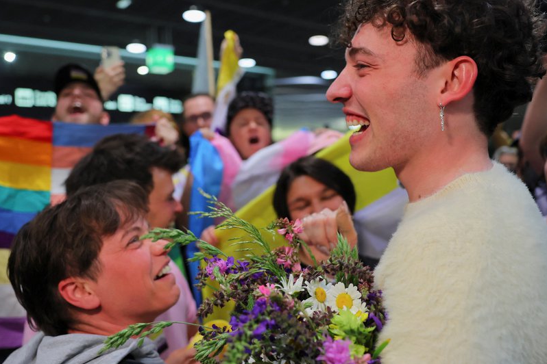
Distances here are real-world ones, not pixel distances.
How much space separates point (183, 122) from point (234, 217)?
124 inches

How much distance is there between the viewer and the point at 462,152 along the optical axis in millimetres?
1121

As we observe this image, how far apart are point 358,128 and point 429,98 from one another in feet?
0.62

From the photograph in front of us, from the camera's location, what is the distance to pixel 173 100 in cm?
1006

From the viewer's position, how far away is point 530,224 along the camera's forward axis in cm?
100

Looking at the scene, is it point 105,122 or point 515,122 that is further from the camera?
point 515,122

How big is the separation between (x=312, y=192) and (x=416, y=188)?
4.64 feet

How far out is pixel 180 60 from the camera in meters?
11.0

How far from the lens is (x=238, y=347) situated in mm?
804

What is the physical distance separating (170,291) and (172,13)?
723 cm

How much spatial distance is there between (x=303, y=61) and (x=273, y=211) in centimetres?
957

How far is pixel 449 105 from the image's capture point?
44.2 inches

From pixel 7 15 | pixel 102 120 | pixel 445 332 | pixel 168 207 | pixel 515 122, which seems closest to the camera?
pixel 445 332

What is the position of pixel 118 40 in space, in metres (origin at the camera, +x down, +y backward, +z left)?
(-2.41, -9.52, 2.63)

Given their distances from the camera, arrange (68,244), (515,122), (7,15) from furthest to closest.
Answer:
(515,122) > (7,15) > (68,244)

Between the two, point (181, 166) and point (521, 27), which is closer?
point (521, 27)

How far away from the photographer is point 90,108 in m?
3.62

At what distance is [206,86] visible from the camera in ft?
13.9

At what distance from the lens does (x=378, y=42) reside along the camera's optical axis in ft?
3.77

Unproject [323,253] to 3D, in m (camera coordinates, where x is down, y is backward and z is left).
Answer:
(0.22, -1.72, -0.15)

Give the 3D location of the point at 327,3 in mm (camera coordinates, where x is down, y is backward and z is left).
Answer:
(-2634, -8143, -802)

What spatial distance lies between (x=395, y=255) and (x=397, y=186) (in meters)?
1.79

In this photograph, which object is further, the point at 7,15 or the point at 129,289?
the point at 7,15
